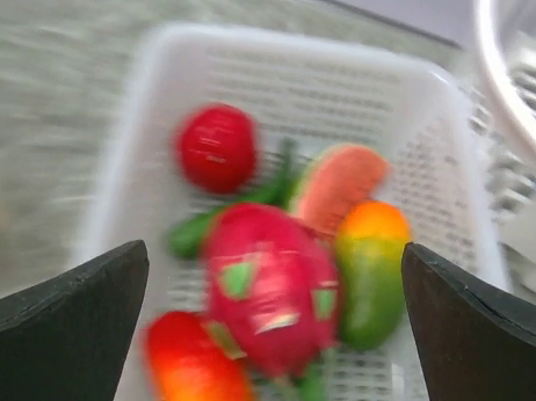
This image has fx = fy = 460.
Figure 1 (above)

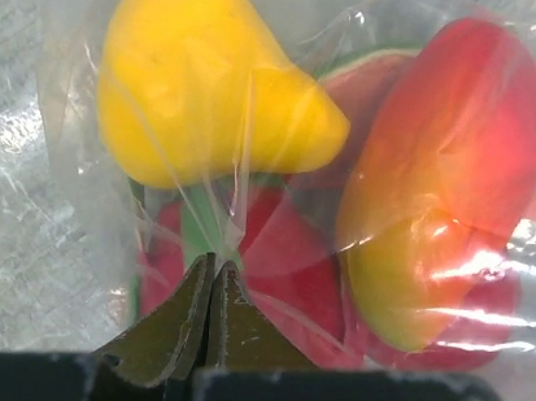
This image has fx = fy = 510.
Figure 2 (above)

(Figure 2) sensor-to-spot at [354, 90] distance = 193mm
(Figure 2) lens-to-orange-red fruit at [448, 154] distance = 157mm
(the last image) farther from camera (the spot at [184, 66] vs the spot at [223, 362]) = The spot at [184, 66]
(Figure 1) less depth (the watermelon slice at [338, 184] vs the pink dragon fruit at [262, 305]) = The pink dragon fruit
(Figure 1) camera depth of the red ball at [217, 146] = 355mm
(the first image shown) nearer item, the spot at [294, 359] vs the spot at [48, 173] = The spot at [294, 359]
